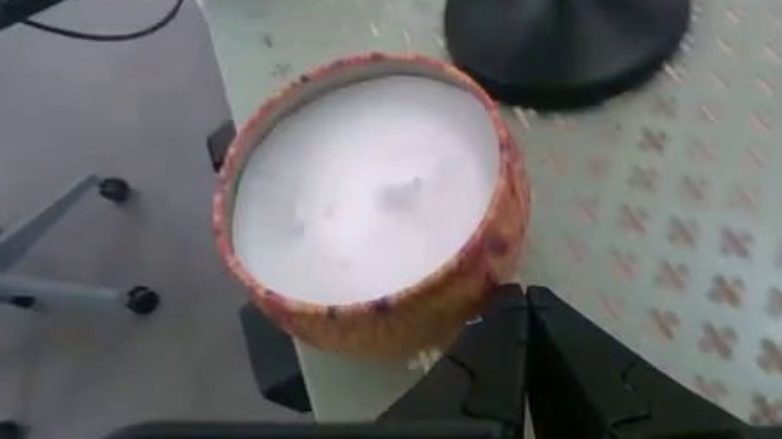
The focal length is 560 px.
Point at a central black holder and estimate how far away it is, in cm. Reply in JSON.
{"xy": [569, 0], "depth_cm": 14.2}
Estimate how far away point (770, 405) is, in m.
0.105
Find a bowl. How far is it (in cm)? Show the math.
Position in the image: (372, 200)
Edge pixels: (266, 314), (486, 94)
Span in the image = √((486 - 266)² + (314 - 94)²) = 311 px
Real span ≈ 6.4 cm
Distance = focal length × real span / span in the image = 560 × 6.4 / 311 = 11.5 cm
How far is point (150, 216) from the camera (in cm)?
144.2
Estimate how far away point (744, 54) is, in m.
0.144
